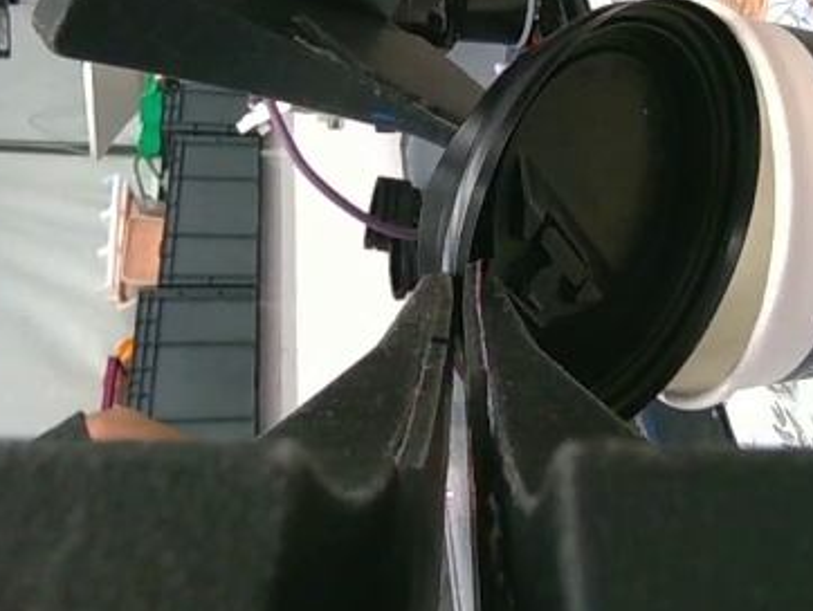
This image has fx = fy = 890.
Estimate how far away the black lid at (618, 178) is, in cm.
16.7
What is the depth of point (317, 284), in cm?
267.4
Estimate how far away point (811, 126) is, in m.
0.166
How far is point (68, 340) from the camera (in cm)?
281.1
